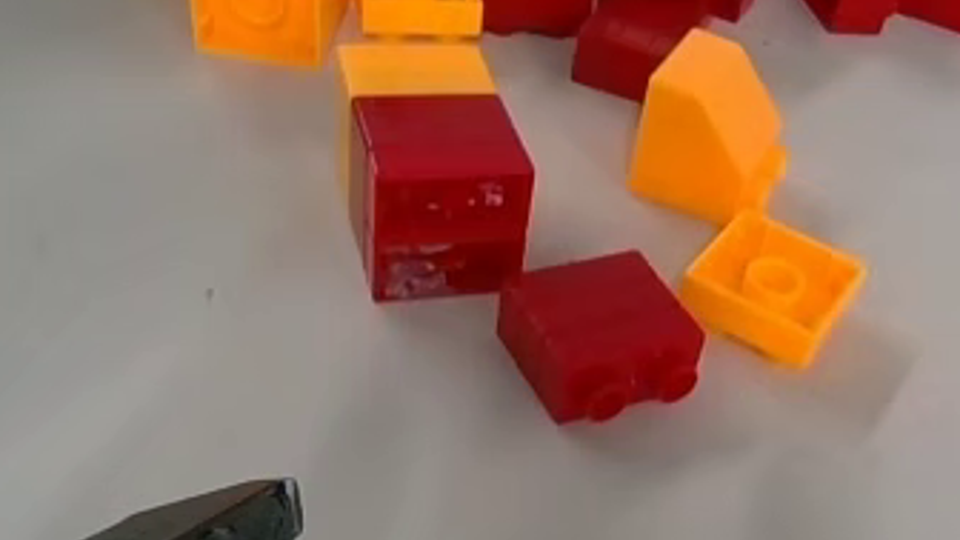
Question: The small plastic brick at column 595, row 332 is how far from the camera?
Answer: The small plastic brick at column 595, row 332 sits about 21.3 cm away.

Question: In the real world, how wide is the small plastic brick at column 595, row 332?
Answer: Around 3.5 cm across.

